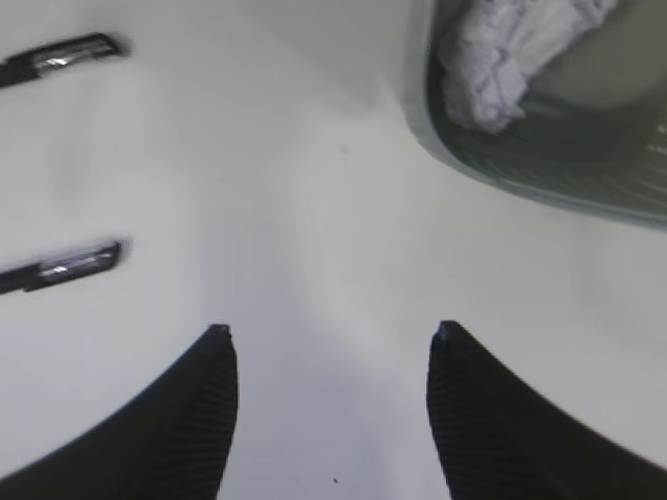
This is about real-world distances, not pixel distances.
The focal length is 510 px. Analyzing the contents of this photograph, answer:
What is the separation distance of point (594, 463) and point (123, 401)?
254 mm

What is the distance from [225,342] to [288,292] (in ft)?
0.510

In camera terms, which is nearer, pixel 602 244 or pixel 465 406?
pixel 465 406

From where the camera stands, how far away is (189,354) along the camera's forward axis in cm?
10.0

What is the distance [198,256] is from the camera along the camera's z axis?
257mm

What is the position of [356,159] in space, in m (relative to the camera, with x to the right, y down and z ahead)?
(0.011, -0.035, 0.253)

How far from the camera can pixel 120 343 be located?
0.861 feet

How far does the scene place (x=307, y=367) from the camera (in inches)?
10.54

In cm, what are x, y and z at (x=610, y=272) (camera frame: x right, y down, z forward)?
(14.1, 2.1, 26.5)

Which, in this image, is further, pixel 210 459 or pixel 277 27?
pixel 277 27

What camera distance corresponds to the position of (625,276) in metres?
0.265

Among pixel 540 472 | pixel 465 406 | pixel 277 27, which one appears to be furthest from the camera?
pixel 277 27

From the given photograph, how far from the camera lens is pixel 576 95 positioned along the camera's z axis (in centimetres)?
24.9

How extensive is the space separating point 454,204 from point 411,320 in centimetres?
6.4

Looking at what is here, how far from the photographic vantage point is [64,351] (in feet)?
0.860

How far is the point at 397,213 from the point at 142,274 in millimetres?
132

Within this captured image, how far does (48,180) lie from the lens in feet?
0.819
